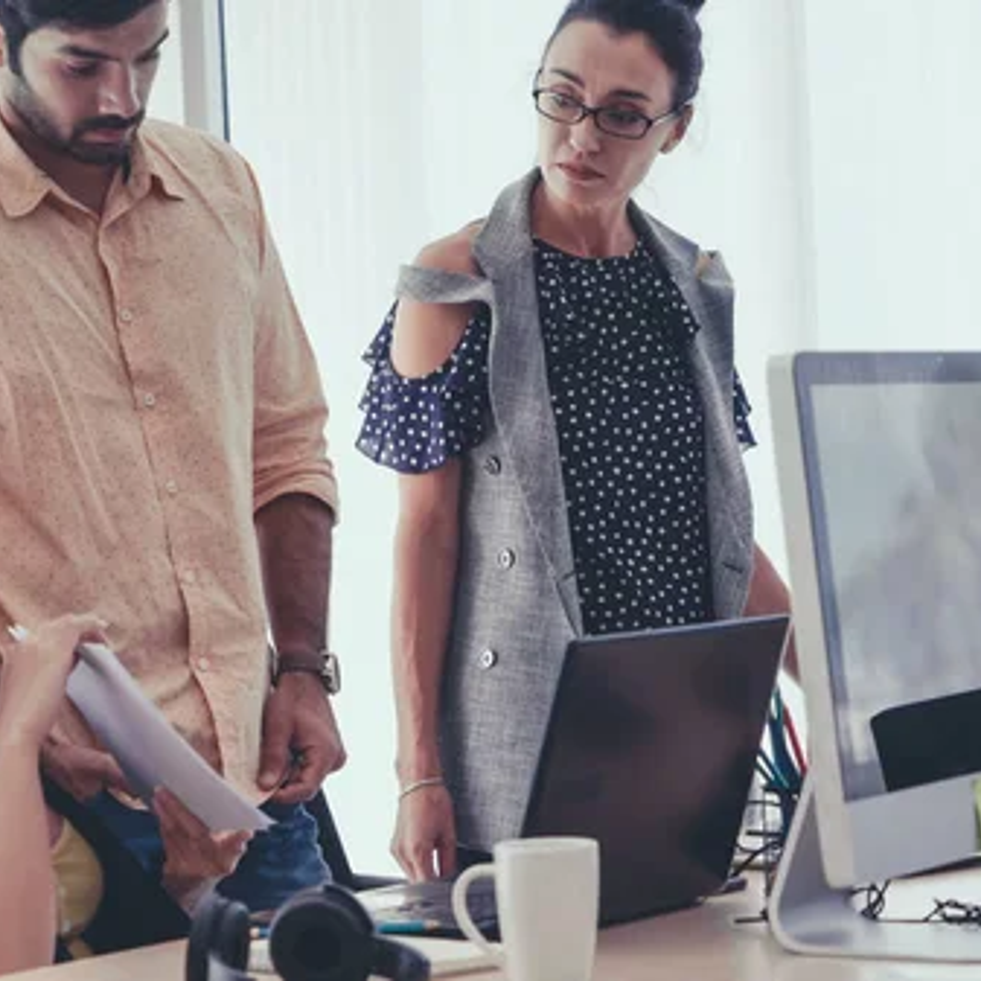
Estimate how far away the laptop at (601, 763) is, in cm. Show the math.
Endpoints: (385, 927), (787, 618)
True size ≈ 41.3 cm
Size in the image = sqrt((787 - 385)^2 + (927 - 618)^2) = 507 px
Focal length ≈ 2190 px
Distance = focal length * true size / size in the image = 2190 * 41.3 / 507 = 178.4 cm
